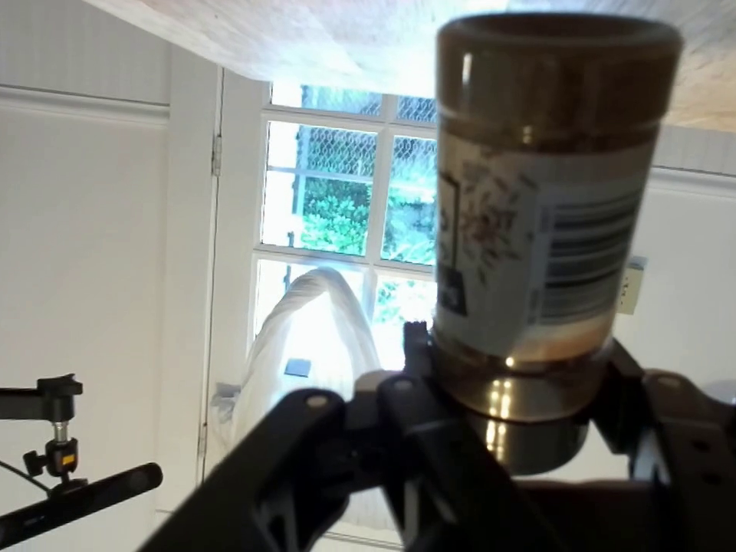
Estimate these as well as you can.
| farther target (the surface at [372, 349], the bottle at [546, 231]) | the surface at [372, 349] |
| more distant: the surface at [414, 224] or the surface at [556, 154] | the surface at [414, 224] |
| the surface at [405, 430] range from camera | 10.4 cm |
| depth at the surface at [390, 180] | 153.1 cm |
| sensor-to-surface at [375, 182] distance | 153.7 cm |
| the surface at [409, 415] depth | 10.9 cm |
